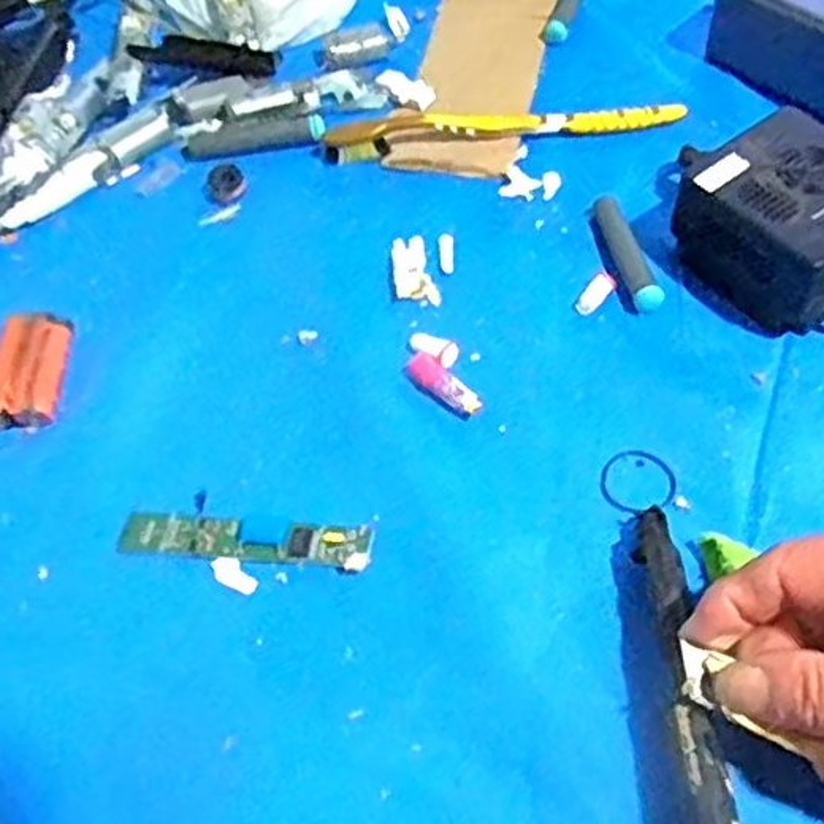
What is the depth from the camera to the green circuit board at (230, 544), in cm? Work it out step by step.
Edge pixels: (120, 533), (371, 551)
Actual size parallel to the image plane ≈ 9.6 cm
Size in pixels = √((371 − 120)² + (551 − 533)²) = 252 px
Focal length ≈ 930 px
Distance from the camera = focal length × actual size / size in pixels = 930 × 9.6 / 252 = 35.4 cm
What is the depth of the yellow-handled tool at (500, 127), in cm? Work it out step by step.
Edge pixels: (322, 146), (685, 105)
Actual size parallel to the image plane ≈ 18.9 cm
Size in pixels = √((685 − 322)² + (146 − 105)²) = 365 px
Distance from the camera = focal length × actual size / size in pixels = 930 × 18.9 / 365 = 48.2 cm
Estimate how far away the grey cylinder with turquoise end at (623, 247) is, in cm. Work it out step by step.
Edge pixels: (596, 199), (652, 311)
Actual size parallel to the image plane ≈ 5.8 cm
Size in pixels = √((652 − 596)² + (311 − 199)²) = 125 px
Distance from the camera = focal length × actual size / size in pixels = 930 × 5.8 / 125 = 43.2 cm
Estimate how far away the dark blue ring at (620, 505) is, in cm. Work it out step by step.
Edge pixels: (598, 483), (677, 484)
Actual size parallel to the image plane ≈ 3.2 cm
Size in pixels = √((677 − 598)² + (484 − 483)²) = 79 px
Distance from the camera = focal length × actual size / size in pixels = 930 × 3.2 / 79 = 37.7 cm
